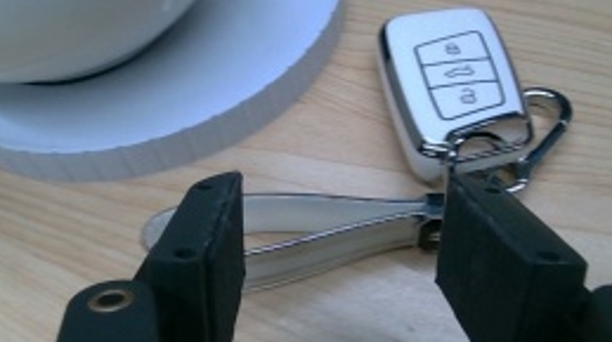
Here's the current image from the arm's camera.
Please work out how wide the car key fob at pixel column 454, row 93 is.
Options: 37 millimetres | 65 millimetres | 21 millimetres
37 millimetres
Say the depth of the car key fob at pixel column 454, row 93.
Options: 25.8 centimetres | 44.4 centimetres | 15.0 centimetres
15.0 centimetres
